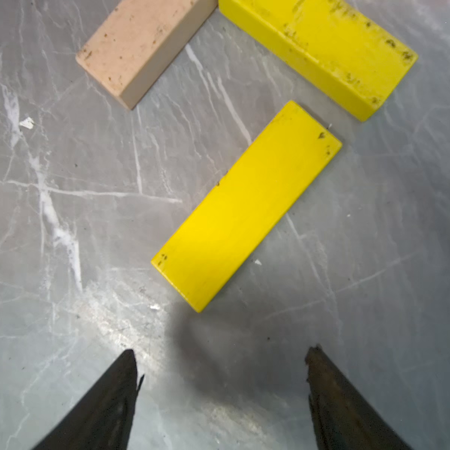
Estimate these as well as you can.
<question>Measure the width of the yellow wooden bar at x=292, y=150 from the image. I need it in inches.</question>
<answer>About 1.2 inches</answer>
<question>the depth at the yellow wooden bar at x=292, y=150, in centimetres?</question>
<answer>About 11.1 centimetres</answer>
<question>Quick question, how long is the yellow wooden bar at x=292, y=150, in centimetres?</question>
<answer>About 9.2 centimetres</answer>
